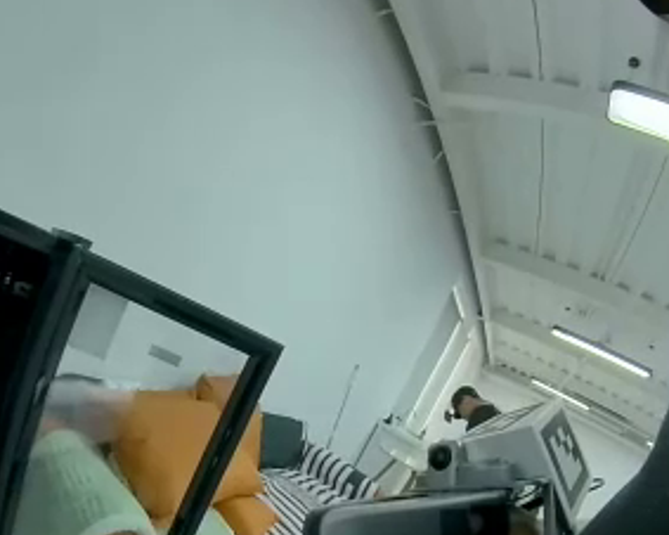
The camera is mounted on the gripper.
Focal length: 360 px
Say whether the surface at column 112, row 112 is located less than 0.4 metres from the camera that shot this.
No.
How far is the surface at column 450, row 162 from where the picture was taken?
2.86 metres.
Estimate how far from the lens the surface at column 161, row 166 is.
1.13 metres.
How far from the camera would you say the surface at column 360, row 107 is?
1.96 metres.
